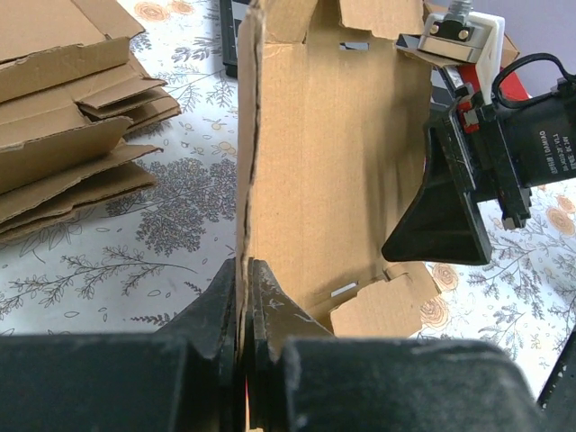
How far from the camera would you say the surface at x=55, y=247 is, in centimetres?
around 24.2 cm

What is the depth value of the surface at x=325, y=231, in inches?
around 10.1 in

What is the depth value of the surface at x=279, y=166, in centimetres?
around 22.2 cm

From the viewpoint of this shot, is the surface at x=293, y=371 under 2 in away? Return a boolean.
true

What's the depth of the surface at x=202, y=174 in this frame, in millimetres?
around 321 mm

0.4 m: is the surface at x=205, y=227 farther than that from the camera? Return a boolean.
false

